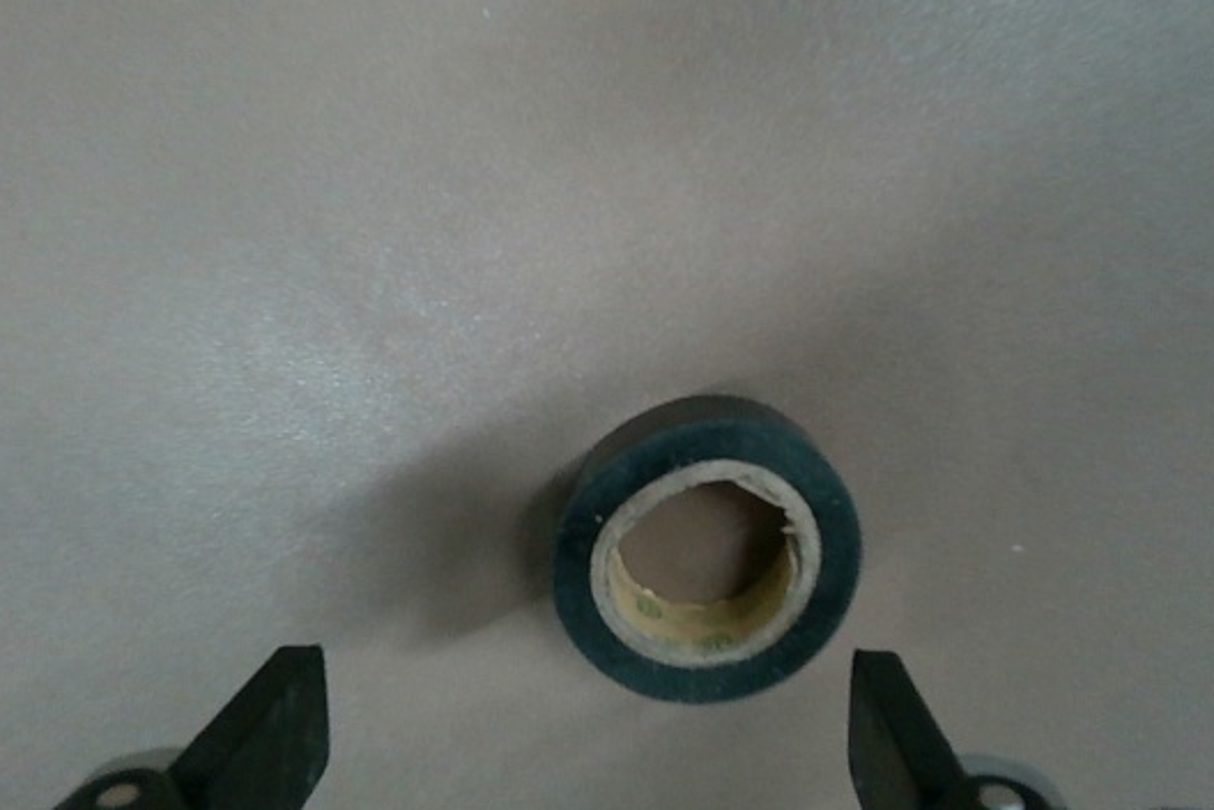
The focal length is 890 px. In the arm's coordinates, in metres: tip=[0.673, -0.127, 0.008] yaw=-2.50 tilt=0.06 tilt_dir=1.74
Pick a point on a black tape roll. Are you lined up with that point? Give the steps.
Black tape roll: at (670, 650)
Where the gripper would land: (593, 678)
Gap right in the image ≈ 0.015 m
Gap up in the image ≈ 0.014 m
Image right, in the arm's axes = (cos(yaw), sin(yaw)) = (cos(-2.50), sin(-2.50)) = (-0.801, -0.598)
Image up, in the arm's axes = (-sin(yaw), cos(yaw)) = (0.598, -0.801)
Move = gap right × image right + gap up × image up = 0.015 × (-0.801, -0.598) + 0.014 × (0.598, -0.801) = (-0.004, -0.020) m
New position = tip + move = (0.673, -0.127) + (-0.004, -0.020) = (0.669, -0.147) m
Length of the move = √((-0.004)² + (-0.020)²) = 0.02040 m
Lined up (within 0.02 m)? 0.02040 ≥ 0.02, so no
